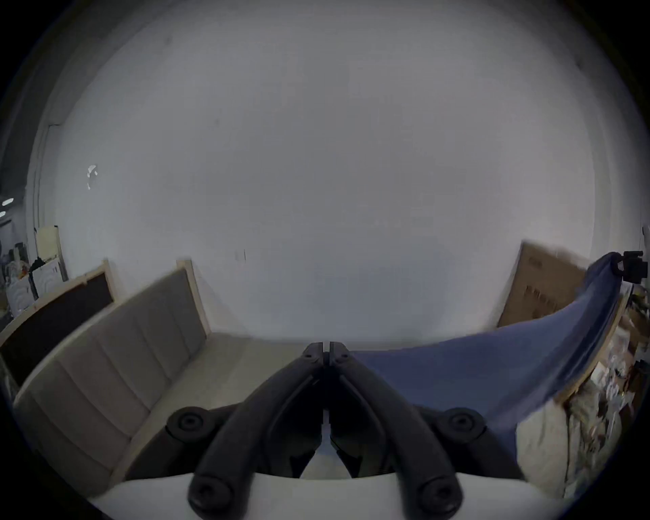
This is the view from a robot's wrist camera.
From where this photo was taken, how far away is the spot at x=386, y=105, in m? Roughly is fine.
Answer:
0.48
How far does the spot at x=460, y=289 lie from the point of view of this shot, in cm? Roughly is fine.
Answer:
66
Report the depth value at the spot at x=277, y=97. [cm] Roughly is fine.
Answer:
50
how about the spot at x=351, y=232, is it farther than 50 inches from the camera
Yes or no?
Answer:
No.
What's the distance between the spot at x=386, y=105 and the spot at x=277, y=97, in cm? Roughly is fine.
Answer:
38
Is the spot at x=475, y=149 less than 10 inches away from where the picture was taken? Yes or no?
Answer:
No.
